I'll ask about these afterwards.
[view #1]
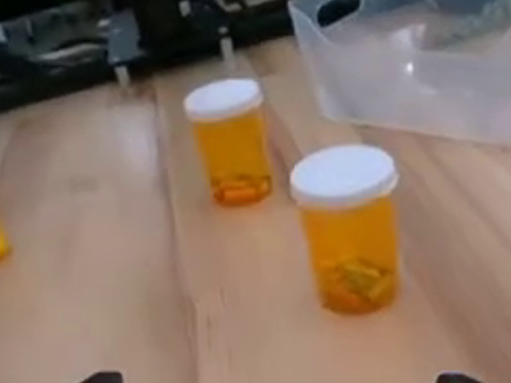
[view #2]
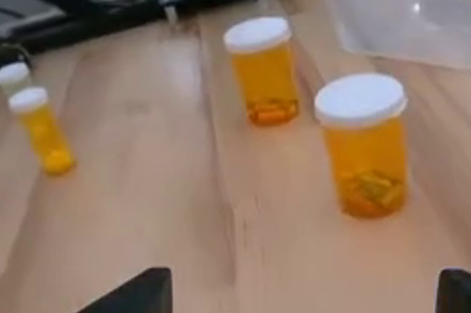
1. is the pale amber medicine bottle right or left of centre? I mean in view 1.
Right
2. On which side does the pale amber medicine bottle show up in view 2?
Right
